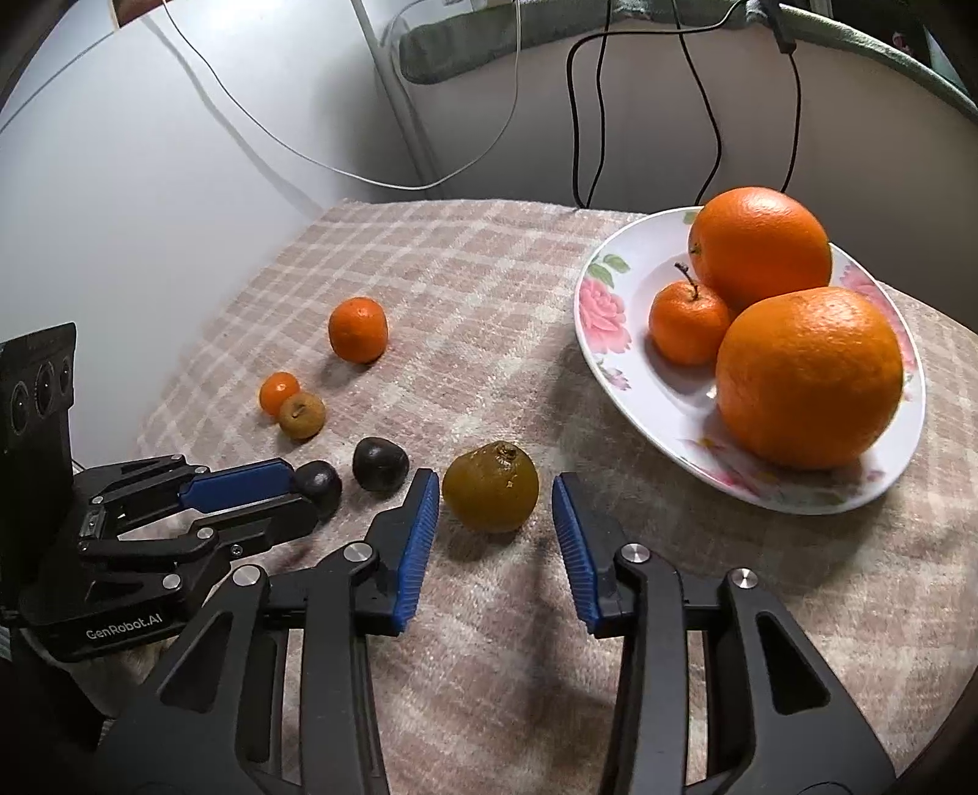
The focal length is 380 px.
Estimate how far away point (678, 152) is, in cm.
29.7
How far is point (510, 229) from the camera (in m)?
0.27
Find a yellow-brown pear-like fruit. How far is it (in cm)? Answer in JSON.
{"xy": [491, 487], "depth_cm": 12.1}
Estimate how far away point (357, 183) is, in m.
0.44
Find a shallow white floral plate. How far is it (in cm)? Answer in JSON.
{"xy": [604, 312], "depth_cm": 15.5}
